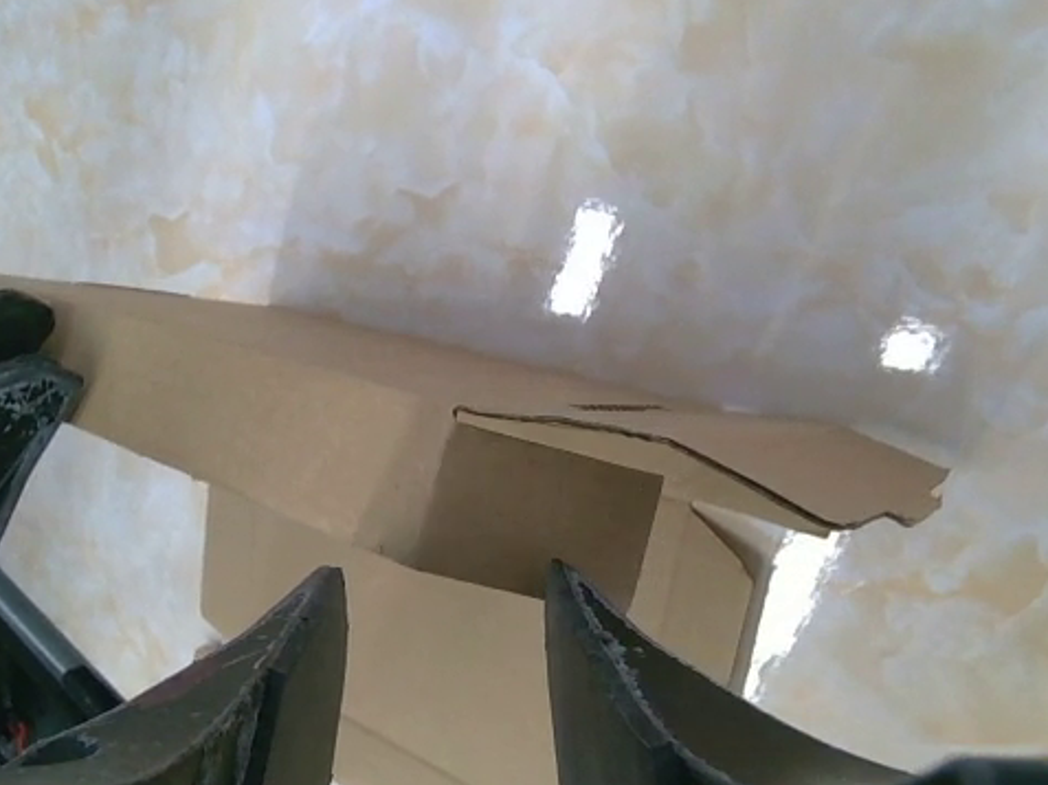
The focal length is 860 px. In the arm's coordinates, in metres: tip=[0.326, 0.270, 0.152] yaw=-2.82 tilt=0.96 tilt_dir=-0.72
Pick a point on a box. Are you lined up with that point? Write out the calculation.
Box: pixel (436, 469)
Where the gripper would land if lowered straight down: (452, 579)
Gap right in the picture ~ -0.003 m
Gap up in the picture ~ 0.019 m
Picture right, in the arm's axes = (cos(yaw), sin(yaw)) = (cos(-2.82), sin(-2.82)) = (-0.949, -0.316)
Picture up, in the arm's axes = (-sin(yaw), cos(yaw)) = (0.316, -0.949)
Move = gap right * picture right + gap up * picture up = -0.003 * (-0.949, -0.316) + 0.019 * (0.316, -0.949) = (0.009, -0.017) m
Target = tip + move = (0.326, 0.270) + (0.009, -0.017) = (0.335, 0.253) m
Distance to move = sqrt(0.009**2 + (-0.017)**2) = 0.019 m
Lined up (within 0.02 m)? 0.019 < 0.02, so yes
